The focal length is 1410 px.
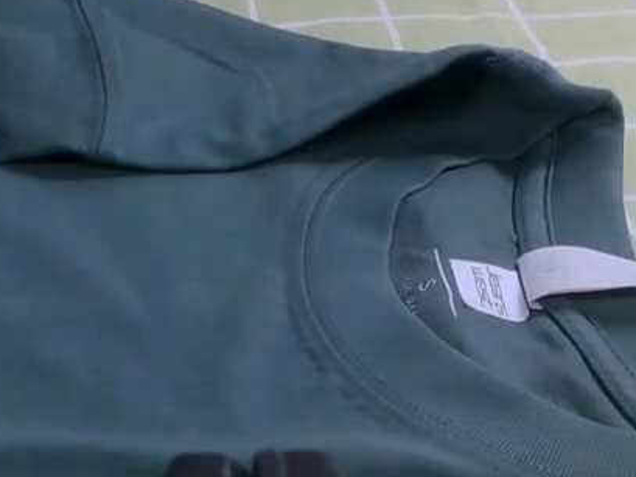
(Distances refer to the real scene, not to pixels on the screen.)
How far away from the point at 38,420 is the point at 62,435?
1.2 cm

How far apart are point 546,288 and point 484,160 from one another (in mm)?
64

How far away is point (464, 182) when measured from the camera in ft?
1.392

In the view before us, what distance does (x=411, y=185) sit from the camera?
422 mm

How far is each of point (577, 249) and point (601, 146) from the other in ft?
0.148

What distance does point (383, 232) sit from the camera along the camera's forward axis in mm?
405

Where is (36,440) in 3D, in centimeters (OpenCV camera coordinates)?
(-6.6, 4.8, 33.0)

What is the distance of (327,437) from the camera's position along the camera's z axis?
13.24 inches

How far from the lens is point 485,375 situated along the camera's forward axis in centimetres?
35.3

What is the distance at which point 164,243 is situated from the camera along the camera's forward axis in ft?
1.321

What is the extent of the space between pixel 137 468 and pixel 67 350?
0.050m

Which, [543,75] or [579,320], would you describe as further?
[543,75]

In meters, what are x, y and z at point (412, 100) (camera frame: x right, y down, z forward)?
(0.030, -0.044, 0.446)

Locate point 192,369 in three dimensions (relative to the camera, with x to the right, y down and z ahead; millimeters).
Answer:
(-32, 33, 358)

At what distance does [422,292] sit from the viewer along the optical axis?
1.257ft

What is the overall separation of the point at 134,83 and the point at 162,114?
0.016 metres

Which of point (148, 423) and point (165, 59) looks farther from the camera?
point (165, 59)

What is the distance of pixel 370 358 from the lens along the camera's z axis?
36.2cm

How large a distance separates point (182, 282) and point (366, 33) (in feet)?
0.527

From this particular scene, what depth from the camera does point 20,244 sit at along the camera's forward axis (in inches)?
15.80
